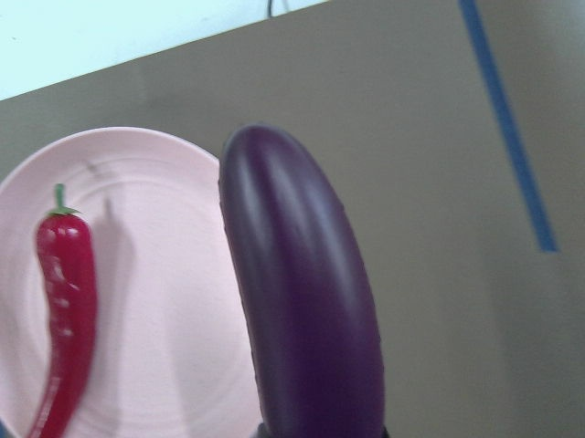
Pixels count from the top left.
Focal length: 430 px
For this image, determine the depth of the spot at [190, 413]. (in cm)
27.2 cm
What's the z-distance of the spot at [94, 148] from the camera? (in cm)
28.7 cm
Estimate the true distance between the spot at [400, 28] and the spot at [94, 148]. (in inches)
8.7 in
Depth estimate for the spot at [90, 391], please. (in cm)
28.7 cm
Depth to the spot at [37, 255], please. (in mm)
285 mm
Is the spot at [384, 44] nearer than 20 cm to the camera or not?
no
